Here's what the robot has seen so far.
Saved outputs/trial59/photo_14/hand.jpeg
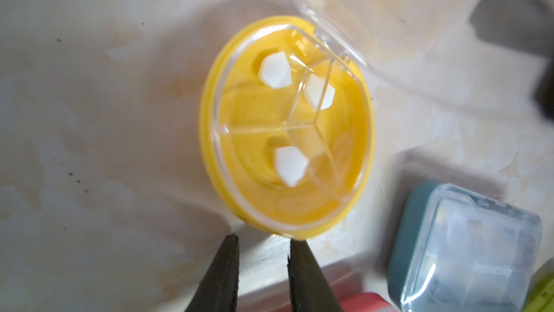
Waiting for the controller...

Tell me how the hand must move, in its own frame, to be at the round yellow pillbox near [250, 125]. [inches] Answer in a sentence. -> Travel 0.2in to the left, 1.8in up and 0.8in forward.
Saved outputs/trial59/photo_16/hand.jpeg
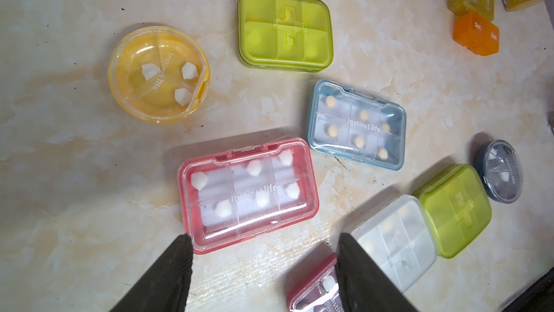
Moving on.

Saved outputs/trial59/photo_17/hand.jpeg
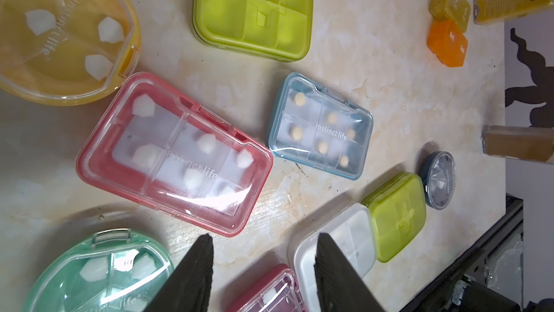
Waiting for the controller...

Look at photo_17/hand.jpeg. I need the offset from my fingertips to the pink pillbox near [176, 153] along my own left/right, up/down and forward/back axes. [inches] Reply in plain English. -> To get to the pink pillbox near [176, 153]: 2.1in to the left, 0.2in up and 2.4in forward.
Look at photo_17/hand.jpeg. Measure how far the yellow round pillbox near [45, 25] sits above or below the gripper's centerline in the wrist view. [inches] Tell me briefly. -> 3.0in up.
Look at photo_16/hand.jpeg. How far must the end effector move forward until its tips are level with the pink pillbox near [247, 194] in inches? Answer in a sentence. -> It's 3.1in.
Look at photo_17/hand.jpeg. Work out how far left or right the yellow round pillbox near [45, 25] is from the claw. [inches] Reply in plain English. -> 4.6in to the left to line up with the yellow round pillbox near [45, 25].
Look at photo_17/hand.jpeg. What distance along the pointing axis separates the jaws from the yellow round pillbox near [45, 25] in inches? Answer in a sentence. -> That'd be 2.8in.
